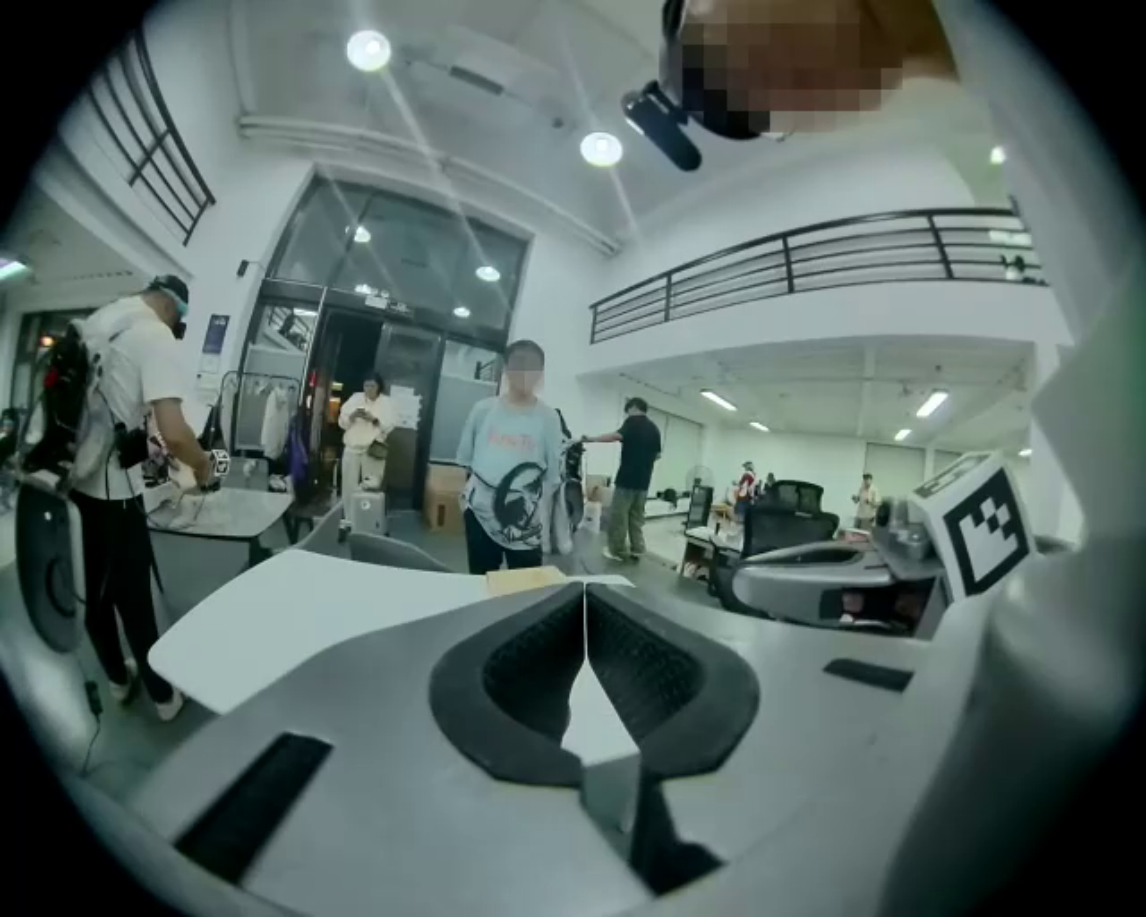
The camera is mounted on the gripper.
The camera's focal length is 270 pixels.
Give the true size of the light shirt near <509, 475> along its longest axis. About 61.7 cm.
